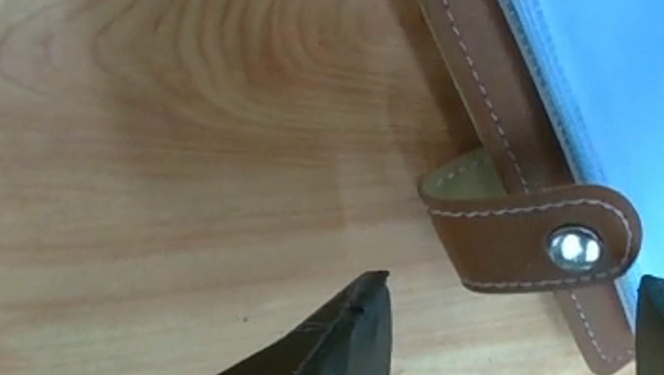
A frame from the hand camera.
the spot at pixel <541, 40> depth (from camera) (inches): 5.1
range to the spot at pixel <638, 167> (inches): 5.7
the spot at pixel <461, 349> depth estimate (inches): 7.0
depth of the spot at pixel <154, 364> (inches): 6.6
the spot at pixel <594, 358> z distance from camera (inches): 6.7
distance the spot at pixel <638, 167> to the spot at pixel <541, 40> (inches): 1.3
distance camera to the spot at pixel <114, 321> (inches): 6.4
